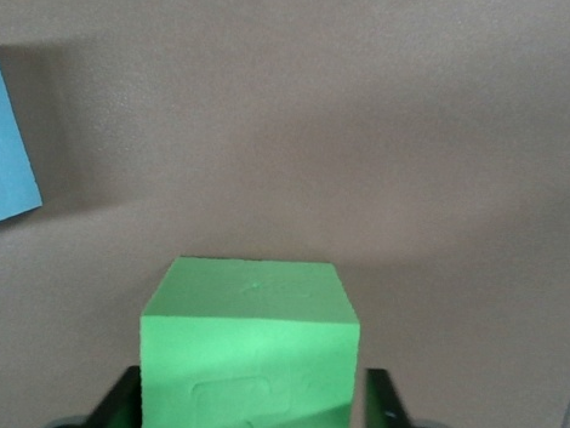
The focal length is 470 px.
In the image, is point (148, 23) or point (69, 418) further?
point (69, 418)

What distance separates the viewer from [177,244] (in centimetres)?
18.3

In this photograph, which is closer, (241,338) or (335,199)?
(241,338)

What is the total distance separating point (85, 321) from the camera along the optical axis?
18.8 cm

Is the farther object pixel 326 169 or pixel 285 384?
pixel 326 169

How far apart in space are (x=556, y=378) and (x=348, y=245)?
110 millimetres

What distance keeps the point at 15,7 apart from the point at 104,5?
0.103 ft

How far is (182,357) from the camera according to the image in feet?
0.418

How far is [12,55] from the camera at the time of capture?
0.169 metres

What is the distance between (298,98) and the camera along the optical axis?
0.175 m

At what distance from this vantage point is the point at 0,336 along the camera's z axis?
18.8 cm

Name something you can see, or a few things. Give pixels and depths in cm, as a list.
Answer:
- green block (249, 395): 12.8 cm

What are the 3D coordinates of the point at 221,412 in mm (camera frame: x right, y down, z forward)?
(-18, 55, 129)

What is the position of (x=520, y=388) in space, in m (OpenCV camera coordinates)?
(0.102, 0.076, 0.200)

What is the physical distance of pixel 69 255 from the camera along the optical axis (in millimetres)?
182

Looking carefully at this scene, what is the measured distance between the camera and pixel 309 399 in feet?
0.425

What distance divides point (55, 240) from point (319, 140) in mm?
109

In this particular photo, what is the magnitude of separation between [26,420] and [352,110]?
7.29 inches
